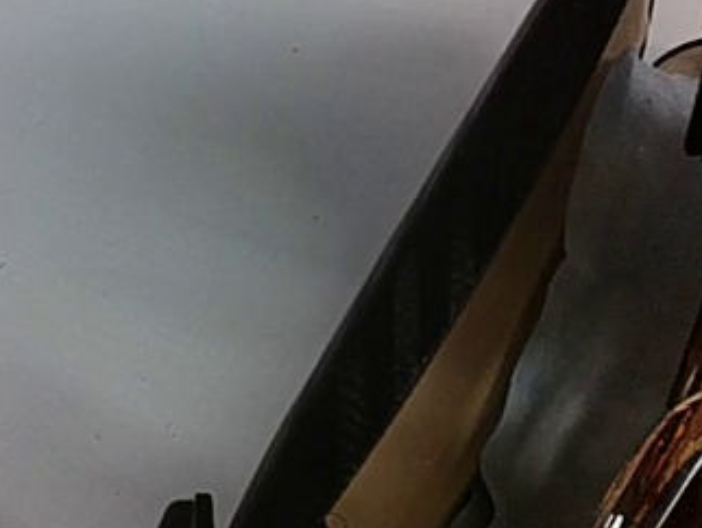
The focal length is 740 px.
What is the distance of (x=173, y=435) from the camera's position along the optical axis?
174 millimetres

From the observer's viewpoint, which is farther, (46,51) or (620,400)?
(46,51)

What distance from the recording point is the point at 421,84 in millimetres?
198

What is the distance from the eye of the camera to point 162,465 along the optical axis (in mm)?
171

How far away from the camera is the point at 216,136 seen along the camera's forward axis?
0.678 ft

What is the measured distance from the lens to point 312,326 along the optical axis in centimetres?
17.8

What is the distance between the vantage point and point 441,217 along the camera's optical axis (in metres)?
0.087

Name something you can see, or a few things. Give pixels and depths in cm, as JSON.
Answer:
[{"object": "case lid", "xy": [478, 188], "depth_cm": 8.8}]

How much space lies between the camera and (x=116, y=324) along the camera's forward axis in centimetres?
18.9

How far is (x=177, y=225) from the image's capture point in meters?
0.197

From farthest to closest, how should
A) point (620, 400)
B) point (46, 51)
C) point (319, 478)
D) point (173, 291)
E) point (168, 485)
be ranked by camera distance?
1. point (46, 51)
2. point (173, 291)
3. point (168, 485)
4. point (620, 400)
5. point (319, 478)

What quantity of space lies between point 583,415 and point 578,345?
0.54 inches

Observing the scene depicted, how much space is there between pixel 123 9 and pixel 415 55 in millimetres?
108

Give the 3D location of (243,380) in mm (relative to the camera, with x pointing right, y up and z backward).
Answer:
(-25, -28, -176)

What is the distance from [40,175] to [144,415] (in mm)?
88

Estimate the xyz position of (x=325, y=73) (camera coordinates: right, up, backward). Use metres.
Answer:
(-0.007, 0.054, -0.207)

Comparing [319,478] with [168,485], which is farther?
[168,485]

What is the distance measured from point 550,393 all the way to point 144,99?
0.486 ft
